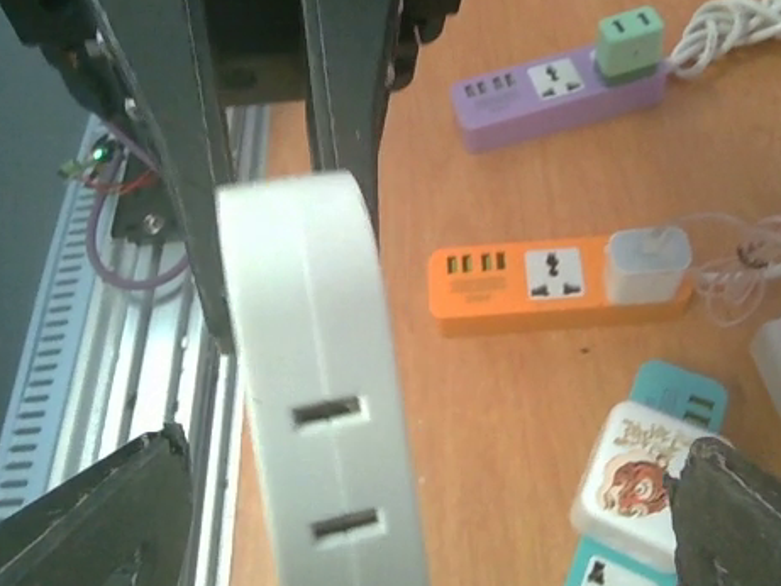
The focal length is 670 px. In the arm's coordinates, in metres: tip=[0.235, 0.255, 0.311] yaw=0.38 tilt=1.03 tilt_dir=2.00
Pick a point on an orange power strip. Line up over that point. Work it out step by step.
Orange power strip: at (542, 280)
Where the gripper would land: (431, 473)
Error right in the picture ≈ 0.044 m
Error up in the picture ≈ 0.177 m
Picture right, in the arm's axes = (cos(yaw), sin(yaw)) = (cos(0.38), sin(0.38)) = (0.929, 0.371)
Picture up, in the arm's axes = (-sin(yaw), cos(yaw)) = (-0.371, 0.929)
Move = error right × picture right + error up × picture up = 0.044 × (0.929, 0.371) + 0.177 × (-0.371, 0.929) = (-0.025, 0.181) m
Goal = tip + move = (0.235, 0.255) + (-0.025, 0.181) = (0.210, 0.436) m
Distance to move = √((-0.025)² + 0.181²) = 0.183 m
Already lined up (within 0.02 m)? 0.183 ≥ 0.02, so no
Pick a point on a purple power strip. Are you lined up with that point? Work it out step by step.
Purple power strip: at (559, 93)
Where the gripper would land: (431, 473)
Error right in the picture ≈ 0.069 m
Error up in the picture ≈ 0.330 m
Picture right, in the arm's axes = (cos(yaw), sin(yaw)) = (cos(0.38), sin(0.38)) = (0.929, 0.371)
Picture up, in the arm's axes = (-sin(yaw), cos(yaw)) = (-0.371, 0.929)
Move = error right × picture right + error up × picture up = 0.069 × (0.929, 0.371) + 0.330 × (-0.371, 0.929) = (-0.058, 0.332) m
Goal = tip + move = (0.235, 0.255) + (-0.058, 0.332) = (0.177, 0.587) m
Distance to move = √((-0.058)² + 0.332²) = 0.337 m
Lined up (within 0.02 m)? 0.337 ≥ 0.02, so no
